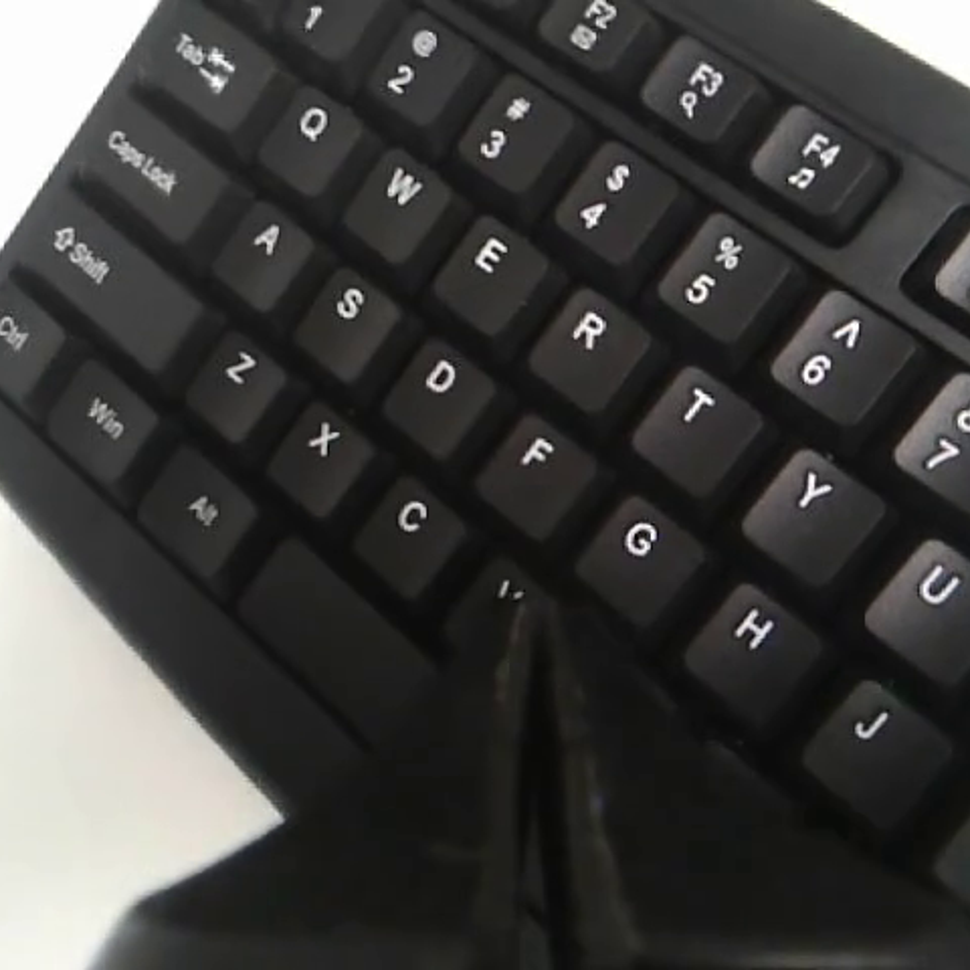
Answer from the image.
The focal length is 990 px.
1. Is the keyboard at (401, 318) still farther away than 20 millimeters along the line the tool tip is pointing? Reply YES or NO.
YES.
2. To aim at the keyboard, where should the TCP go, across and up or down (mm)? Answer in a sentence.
20 millimeters to the left and 39 millimeters up should do it.
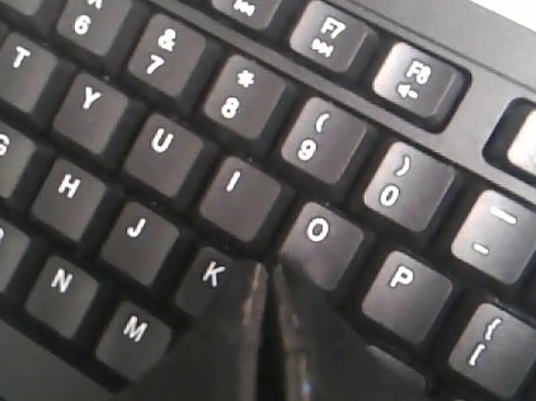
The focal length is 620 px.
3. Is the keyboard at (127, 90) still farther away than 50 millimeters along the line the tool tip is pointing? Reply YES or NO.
NO.
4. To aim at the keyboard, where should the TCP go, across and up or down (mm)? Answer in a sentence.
31 millimeters to the left and 40 millimeters up should do it.
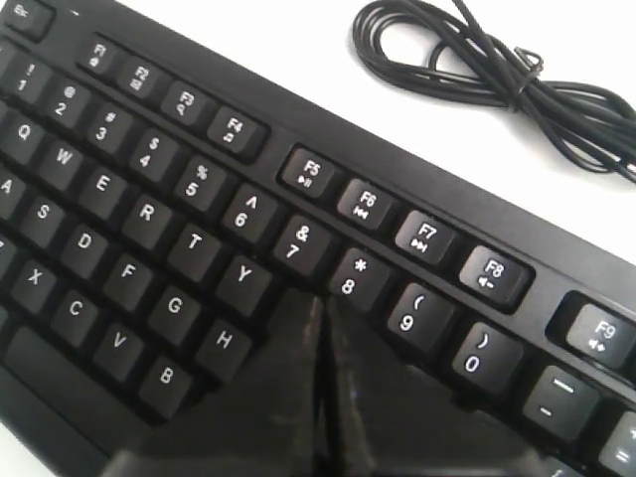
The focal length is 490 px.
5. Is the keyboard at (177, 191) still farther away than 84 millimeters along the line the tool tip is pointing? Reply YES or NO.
NO.
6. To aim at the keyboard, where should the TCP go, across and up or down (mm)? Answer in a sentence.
45 millimeters to the left and 28 millimeters up should do it.
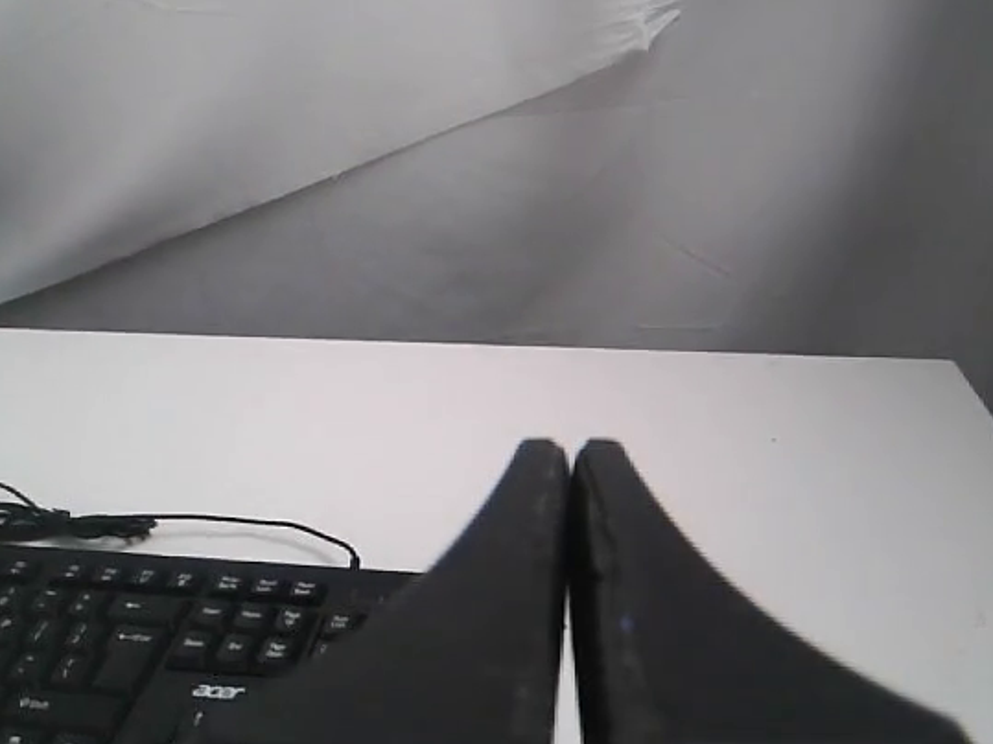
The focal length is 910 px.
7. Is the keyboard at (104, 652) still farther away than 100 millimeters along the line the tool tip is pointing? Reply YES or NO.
YES.
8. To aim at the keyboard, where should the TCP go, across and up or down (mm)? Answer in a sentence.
206 millimeters to the left and 224 millimeters down should do it.
